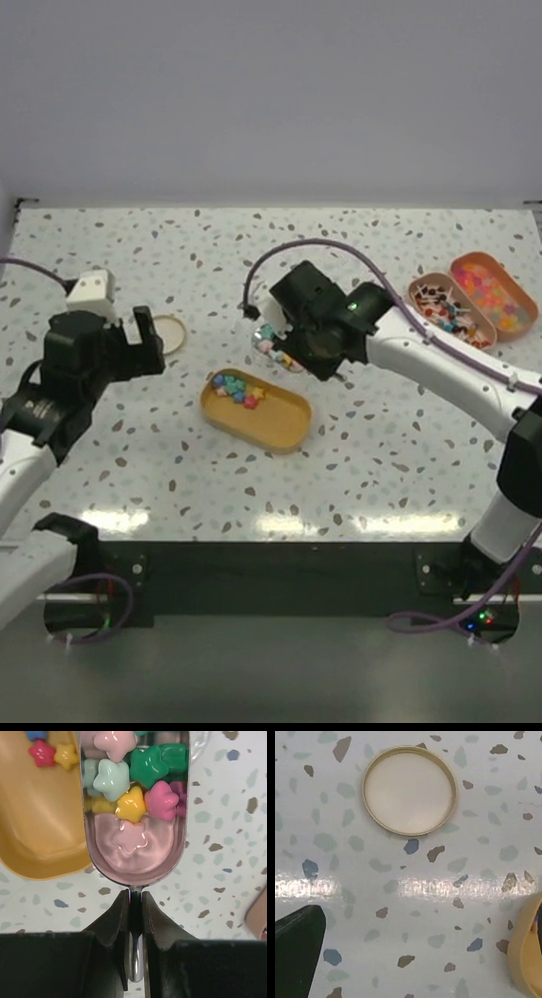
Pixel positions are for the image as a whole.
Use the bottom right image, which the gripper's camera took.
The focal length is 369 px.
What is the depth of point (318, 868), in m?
0.311
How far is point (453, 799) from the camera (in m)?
0.342
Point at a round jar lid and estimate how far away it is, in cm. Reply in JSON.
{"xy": [410, 789], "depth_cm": 34.0}
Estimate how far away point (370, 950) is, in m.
0.305
